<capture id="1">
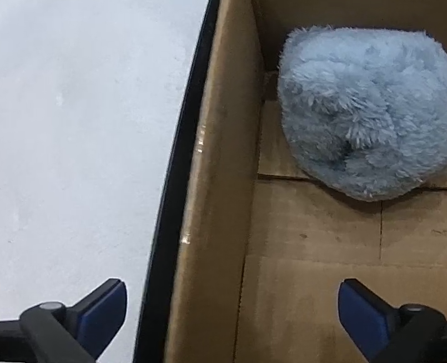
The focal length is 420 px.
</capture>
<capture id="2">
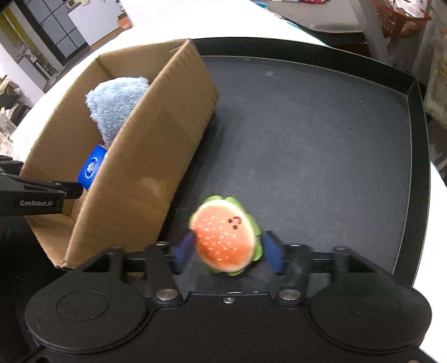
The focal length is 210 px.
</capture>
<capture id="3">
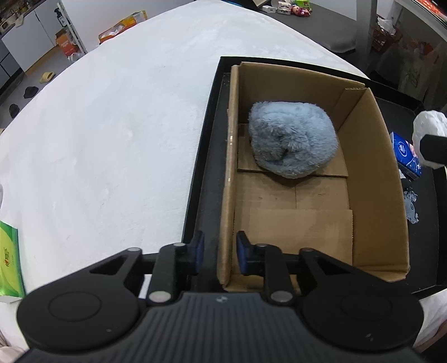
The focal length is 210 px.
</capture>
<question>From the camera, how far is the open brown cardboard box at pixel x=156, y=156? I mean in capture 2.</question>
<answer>14.2 cm</answer>
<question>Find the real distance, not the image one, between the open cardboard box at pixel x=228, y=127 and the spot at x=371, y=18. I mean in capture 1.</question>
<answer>9.3 cm</answer>
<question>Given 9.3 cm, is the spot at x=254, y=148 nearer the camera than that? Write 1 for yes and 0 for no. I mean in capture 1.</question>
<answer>0</answer>
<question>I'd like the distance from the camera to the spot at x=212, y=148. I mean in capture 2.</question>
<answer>20.5 cm</answer>
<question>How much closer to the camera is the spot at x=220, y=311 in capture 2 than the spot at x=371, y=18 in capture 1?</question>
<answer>12.7 cm</answer>
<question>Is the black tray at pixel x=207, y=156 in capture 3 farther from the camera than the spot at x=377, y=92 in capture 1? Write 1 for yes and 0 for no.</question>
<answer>1</answer>
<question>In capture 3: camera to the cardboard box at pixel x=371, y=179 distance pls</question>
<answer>16.8 cm</answer>
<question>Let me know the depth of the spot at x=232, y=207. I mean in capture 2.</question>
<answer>13.1 cm</answer>
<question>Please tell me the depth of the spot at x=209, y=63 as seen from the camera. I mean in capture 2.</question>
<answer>26.5 cm</answer>
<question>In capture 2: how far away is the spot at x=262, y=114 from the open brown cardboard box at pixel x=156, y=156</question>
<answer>12.1 cm</answer>
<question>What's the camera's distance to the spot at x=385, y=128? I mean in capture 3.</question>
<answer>14.5 cm</answer>
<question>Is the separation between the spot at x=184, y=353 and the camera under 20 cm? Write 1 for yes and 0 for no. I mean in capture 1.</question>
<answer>1</answer>
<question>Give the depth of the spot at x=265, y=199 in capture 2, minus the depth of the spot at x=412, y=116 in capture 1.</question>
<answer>3.1 cm</answer>
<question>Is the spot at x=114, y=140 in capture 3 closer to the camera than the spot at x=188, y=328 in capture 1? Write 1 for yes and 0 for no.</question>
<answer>0</answer>
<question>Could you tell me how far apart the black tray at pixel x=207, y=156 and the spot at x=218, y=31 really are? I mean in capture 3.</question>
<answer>33.9 cm</answer>
